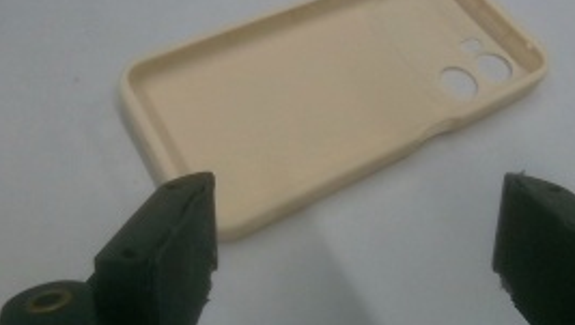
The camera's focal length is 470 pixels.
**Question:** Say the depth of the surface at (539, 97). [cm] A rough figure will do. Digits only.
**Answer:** 20

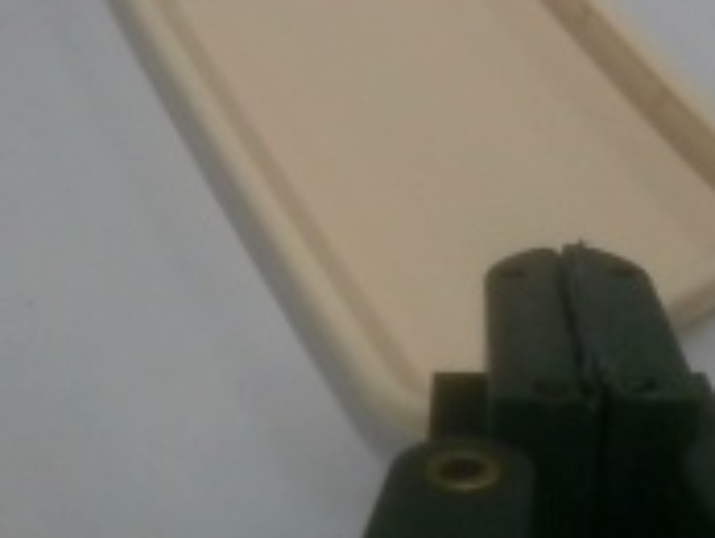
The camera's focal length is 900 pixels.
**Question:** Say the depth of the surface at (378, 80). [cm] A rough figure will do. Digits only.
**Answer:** 18

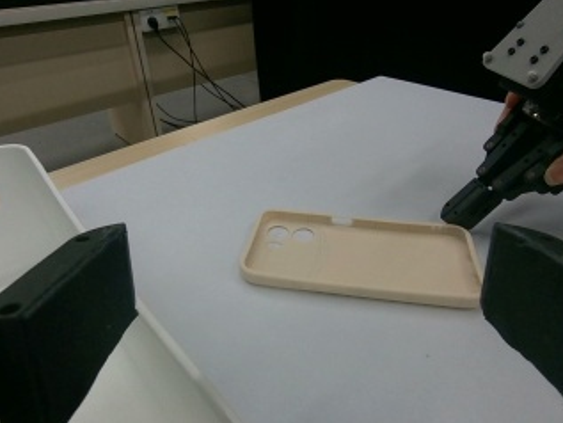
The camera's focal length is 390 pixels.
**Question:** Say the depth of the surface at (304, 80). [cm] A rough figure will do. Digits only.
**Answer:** 153

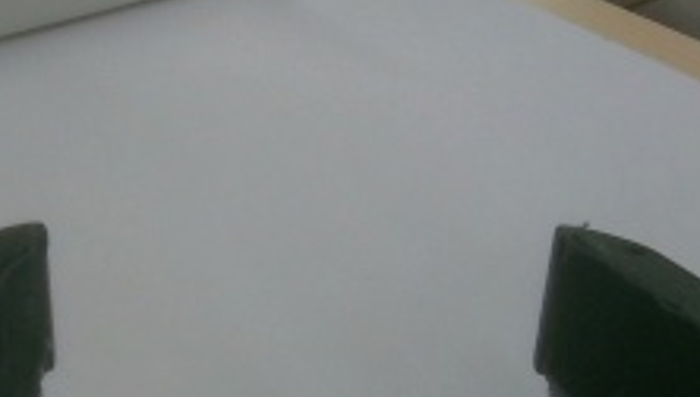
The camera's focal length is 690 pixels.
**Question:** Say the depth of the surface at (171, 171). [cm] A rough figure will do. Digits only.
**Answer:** 29

